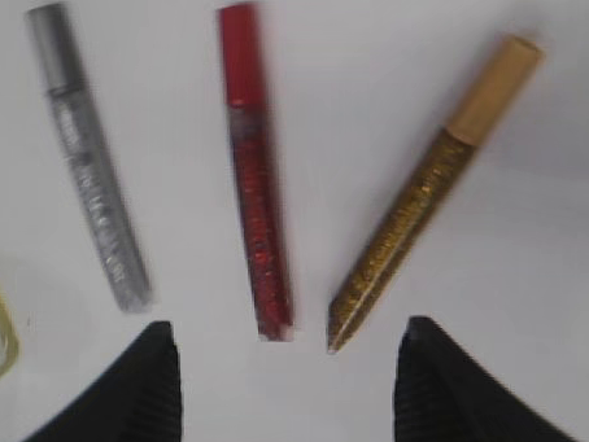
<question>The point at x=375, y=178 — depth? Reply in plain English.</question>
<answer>Somewhere near 22.9 cm.</answer>
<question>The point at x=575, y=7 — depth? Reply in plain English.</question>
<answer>Somewhere near 18.6 cm.</answer>
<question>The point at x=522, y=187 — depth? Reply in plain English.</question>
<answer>Somewhere near 21.1 cm.</answer>
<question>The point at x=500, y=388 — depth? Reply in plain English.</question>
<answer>Somewhere near 9.3 cm.</answer>
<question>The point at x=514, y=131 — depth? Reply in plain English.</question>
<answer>Somewhere near 20.5 cm.</answer>
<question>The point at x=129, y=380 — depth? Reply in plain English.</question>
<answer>Somewhere near 9.4 cm.</answer>
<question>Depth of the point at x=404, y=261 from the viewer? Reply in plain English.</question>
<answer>Roughly 23.8 cm from the viewpoint.</answer>
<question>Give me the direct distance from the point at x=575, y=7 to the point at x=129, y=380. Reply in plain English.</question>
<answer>Best guess: 16.5 cm.</answer>
